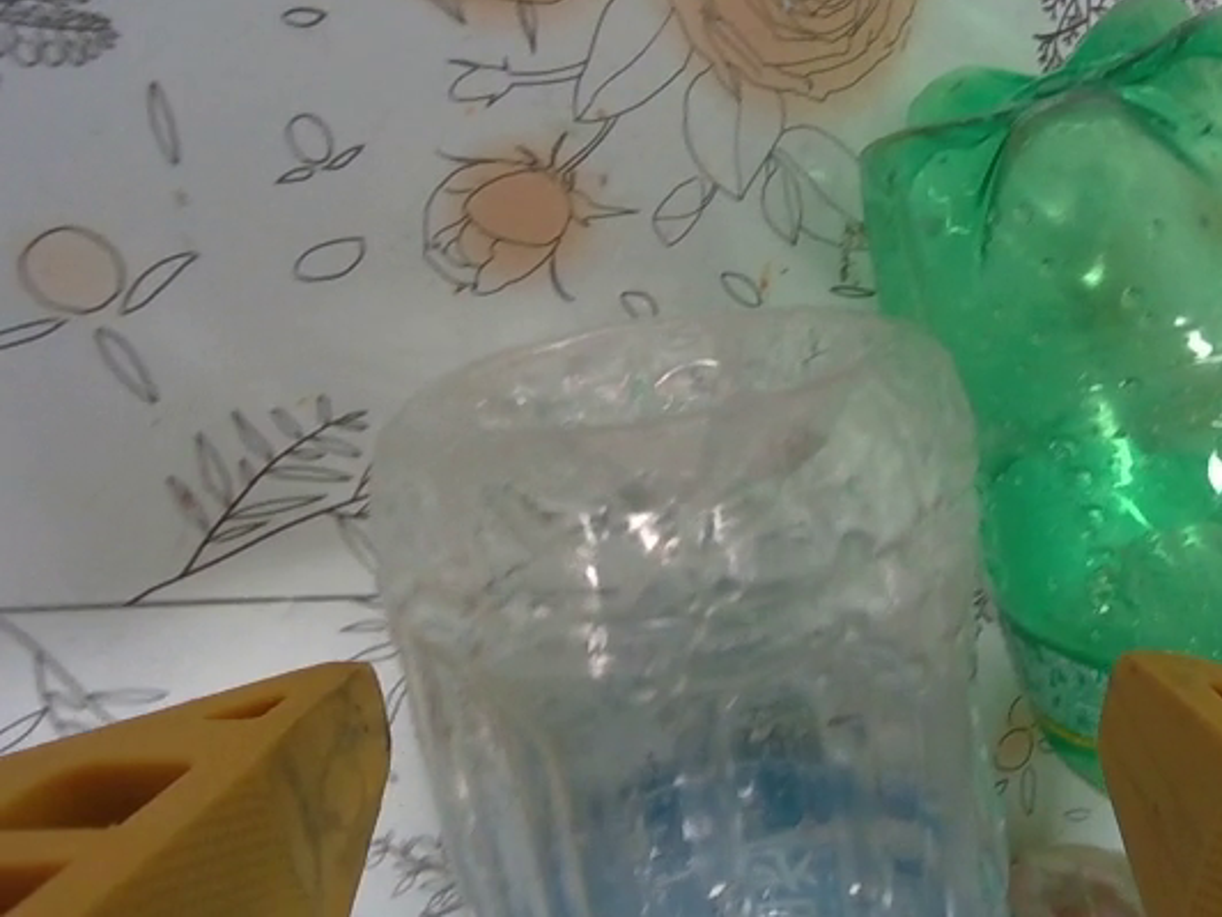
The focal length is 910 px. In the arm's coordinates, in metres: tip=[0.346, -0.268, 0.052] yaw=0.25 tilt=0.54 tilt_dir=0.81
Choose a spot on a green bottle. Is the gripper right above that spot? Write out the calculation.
Green bottle: pixel (1172, 366)
Going straight down, the gripper lands at: (661, 617)
Offset right in the picture ≈ 0.048 m
Offset up in the picture ≈ 0.033 m
Picture right, in the arm's axes = (cos(yaw), sin(yaw)) = (cos(0.25), sin(0.25)) = (0.969, 0.247)
Picture up, in the arm's axes = (-sin(yaw), cos(yaw)) = (-0.247, 0.969)
Move = offset right × picture right + offset up × picture up = 0.048 × (0.969, 0.247) + 0.033 × (-0.247, 0.969) = (0.038, 0.044) m
Target = tip + move = (0.346, -0.268) + (0.038, 0.044) = (0.384, -0.224) m
Length of the move = √(0.038² + 0.044²) = 0.058 m
Lined up (within 0.02 m)? 0.058 ≥ 0.02, so no
